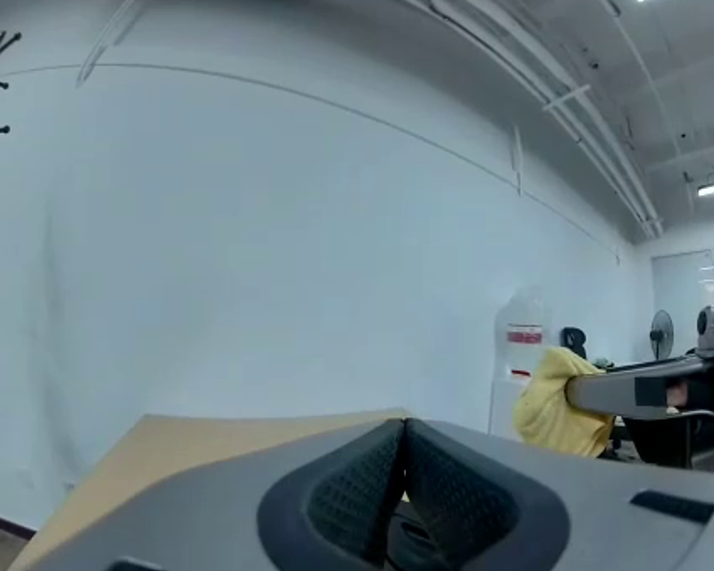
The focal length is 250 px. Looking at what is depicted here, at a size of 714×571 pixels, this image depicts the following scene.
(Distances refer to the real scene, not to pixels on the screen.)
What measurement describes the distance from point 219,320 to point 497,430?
161.7 cm

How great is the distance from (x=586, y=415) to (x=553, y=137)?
3.48 meters

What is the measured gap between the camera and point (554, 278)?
180.0 centimetres

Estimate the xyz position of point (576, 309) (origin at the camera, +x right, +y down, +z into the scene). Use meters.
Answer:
(2.102, 0.217, 1.904)

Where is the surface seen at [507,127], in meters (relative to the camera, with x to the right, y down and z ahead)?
(1.297, -1.469, 1.851)

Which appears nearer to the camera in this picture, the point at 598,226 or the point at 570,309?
the point at 570,309

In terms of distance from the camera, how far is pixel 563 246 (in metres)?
1.93

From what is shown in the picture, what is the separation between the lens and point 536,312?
4.180 feet

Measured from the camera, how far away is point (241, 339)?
97.9 cm

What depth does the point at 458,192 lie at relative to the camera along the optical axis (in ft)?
4.88

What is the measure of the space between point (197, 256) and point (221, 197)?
26.1cm

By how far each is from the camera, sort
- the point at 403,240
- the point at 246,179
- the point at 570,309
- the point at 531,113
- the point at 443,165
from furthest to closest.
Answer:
1. the point at 531,113
2. the point at 570,309
3. the point at 443,165
4. the point at 403,240
5. the point at 246,179

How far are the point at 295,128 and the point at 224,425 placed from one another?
1.32m

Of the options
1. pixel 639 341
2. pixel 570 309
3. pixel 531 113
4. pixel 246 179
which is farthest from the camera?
pixel 639 341

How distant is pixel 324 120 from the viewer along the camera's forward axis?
1227 mm

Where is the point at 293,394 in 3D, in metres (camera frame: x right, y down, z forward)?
(-0.270, 0.446, 1.012)

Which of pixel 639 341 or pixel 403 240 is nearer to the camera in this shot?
pixel 403 240

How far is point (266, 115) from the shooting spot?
1.13 meters

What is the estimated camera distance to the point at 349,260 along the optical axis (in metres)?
1.18

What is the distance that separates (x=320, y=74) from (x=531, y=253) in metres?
1.90

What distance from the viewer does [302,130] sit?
1.18m

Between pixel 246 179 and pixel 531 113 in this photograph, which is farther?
pixel 531 113

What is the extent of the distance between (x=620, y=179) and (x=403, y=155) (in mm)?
2931
